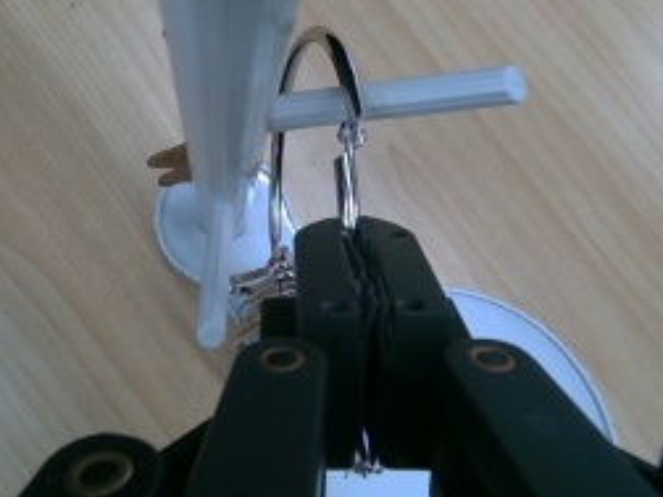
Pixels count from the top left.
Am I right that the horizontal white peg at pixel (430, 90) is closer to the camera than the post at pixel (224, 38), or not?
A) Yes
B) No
B)

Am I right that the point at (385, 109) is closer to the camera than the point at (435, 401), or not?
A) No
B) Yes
A)

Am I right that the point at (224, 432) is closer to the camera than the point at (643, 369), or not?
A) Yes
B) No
A)

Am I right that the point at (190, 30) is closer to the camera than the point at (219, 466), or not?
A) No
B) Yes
A)

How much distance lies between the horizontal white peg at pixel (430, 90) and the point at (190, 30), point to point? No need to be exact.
5 cm

